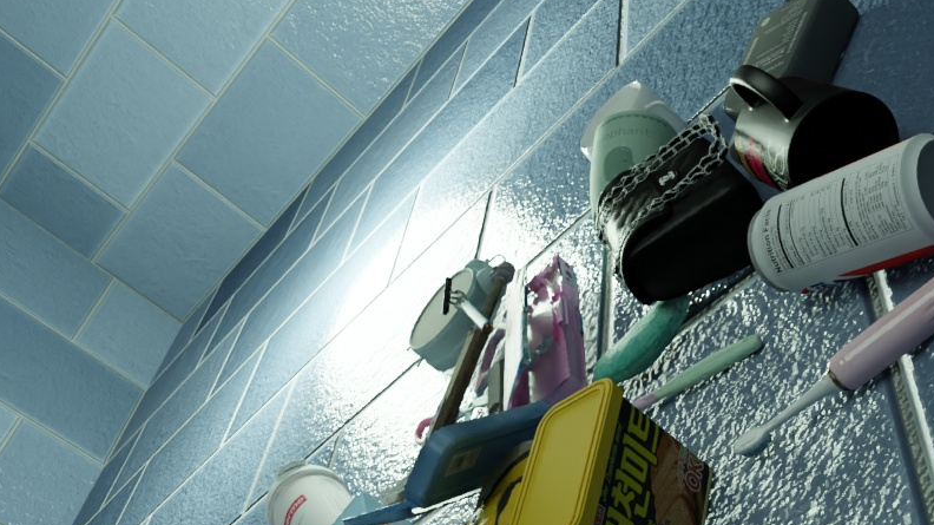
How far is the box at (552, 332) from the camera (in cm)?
101.6
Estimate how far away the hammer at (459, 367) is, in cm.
110.3
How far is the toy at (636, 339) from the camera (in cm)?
87.4
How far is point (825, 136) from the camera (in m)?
0.736
